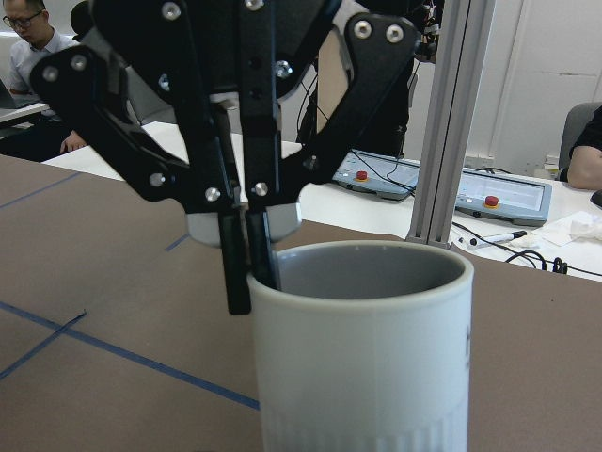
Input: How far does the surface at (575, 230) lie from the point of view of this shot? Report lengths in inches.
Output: 38.1 in.
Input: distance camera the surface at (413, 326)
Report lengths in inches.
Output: 5.3 in.
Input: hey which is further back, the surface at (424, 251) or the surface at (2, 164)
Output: The surface at (2, 164).
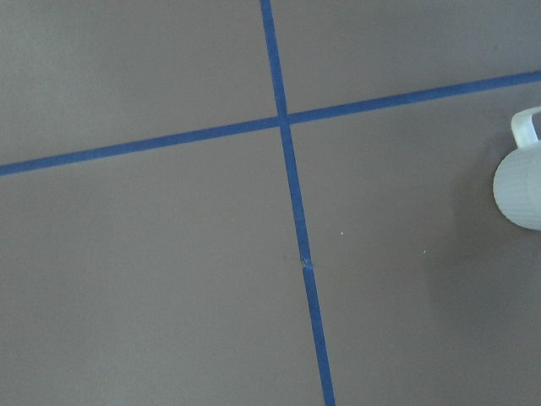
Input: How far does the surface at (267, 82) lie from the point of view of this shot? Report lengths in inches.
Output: 14.7 in.
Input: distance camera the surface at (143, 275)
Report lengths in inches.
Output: 14.9 in.
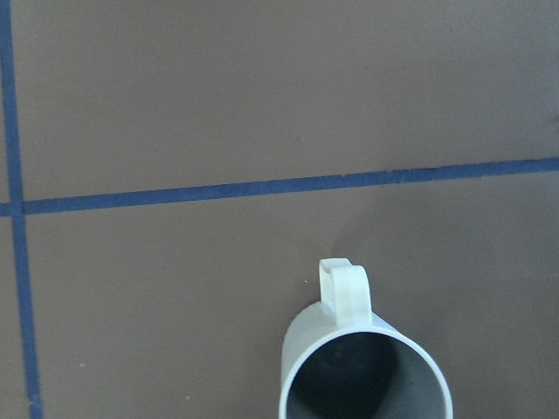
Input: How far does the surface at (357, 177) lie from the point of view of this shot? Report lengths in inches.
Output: 11.6 in.
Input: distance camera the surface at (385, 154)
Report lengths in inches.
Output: 11.6 in.
